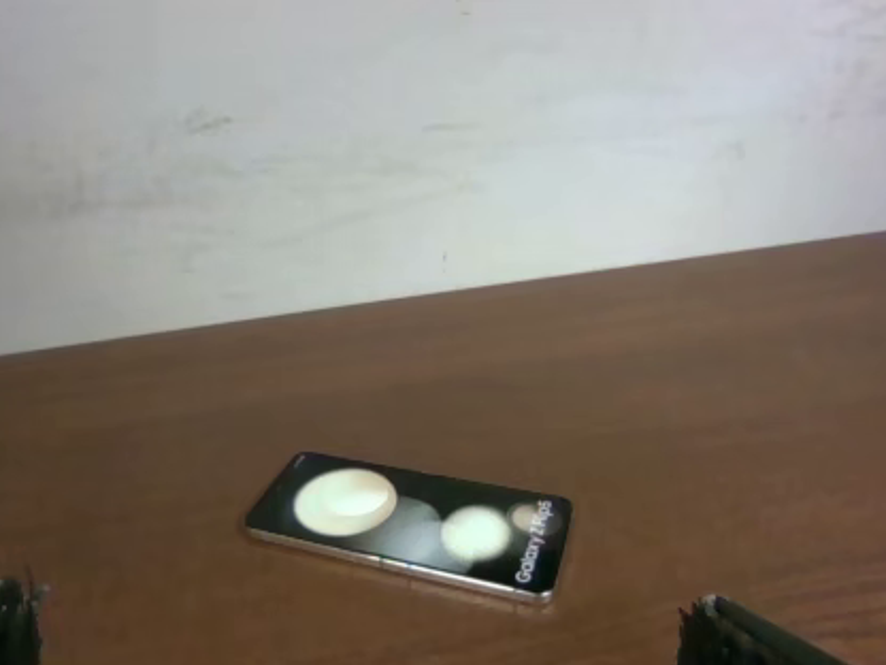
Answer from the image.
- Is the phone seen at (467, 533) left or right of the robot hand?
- Right, that's it.
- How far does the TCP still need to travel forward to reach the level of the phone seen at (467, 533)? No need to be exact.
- 21 centimeters in the pointing direction.
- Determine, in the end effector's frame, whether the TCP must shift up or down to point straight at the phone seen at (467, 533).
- It's down in the gripper's frame.
